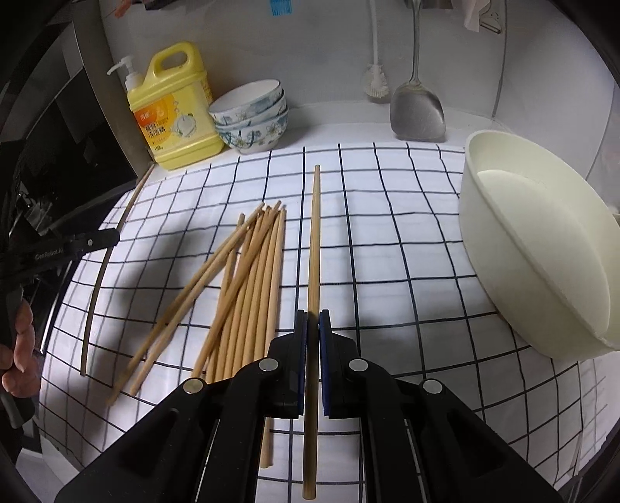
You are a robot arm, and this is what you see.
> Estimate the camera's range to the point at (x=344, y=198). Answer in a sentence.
I'd say 25.6 cm.
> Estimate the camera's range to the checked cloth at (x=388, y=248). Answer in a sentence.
I'd say 21.3 cm.
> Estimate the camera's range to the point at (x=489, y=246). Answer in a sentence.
I'd say 14.3 cm.
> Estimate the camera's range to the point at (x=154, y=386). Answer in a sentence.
I'd say 15.4 cm.
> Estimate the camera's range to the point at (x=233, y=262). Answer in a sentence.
I'd say 22.2 cm.
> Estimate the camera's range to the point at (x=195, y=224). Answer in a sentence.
I'd say 26.3 cm.
